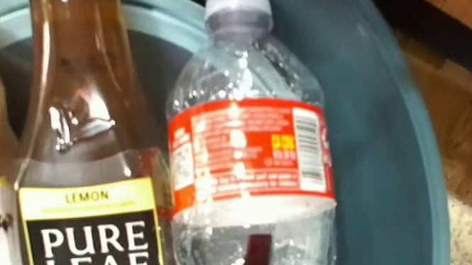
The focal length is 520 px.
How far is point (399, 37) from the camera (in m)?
1.159
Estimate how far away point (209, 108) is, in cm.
18.8
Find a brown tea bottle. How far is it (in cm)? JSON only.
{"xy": [93, 193], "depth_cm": 19.9}
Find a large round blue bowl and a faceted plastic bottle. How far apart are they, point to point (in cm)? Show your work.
Large round blue bowl: at (332, 30), depth ≈ 20.6 cm
Faceted plastic bottle: at (251, 157), depth ≈ 18.2 cm
Offset in the image plane ≈ 6.1 cm
Depth offset = 20.6 − 18.2 = 2.4 cm
Total distance = √(offset in the image plane² + depth offset²) = √(6.1² + 2.4²) = 6.6 cm
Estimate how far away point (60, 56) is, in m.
0.204
